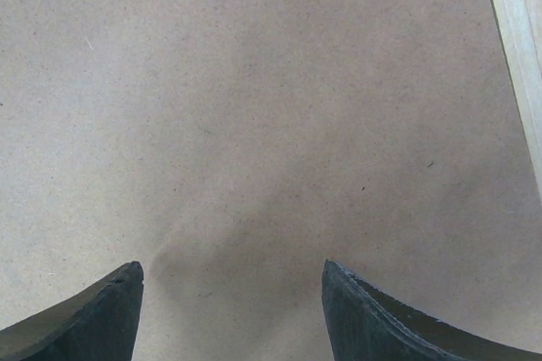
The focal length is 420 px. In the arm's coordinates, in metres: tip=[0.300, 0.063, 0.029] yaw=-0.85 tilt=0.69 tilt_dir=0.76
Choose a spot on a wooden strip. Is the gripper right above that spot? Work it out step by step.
Wooden strip: pixel (520, 15)
Going straight down, the gripper lands at: (232, 259)
Offset right in the image ≈ 0.097 m
Offset up in the image ≈ 0.086 m
Image right, in the arm's axes = (cos(yaw), sin(yaw)) = (cos(-0.85), sin(-0.85)) = (0.660, -0.751)
Image up, in the arm's axes = (-sin(yaw), cos(yaw)) = (0.751, 0.660)
Move = offset right × image right + offset up × image up = 0.097 × (0.660, -0.751) + 0.086 × (0.751, 0.660) = (0.129, -0.016) m
Target = tip + move = (0.300, 0.063) + (0.129, -0.016) = (0.429, 0.047) m
Length of the move = √(0.129² + (-0.016)²) = 0.130 m
Lined up (within 0.02 m)? 0.130 ≥ 0.02, so no
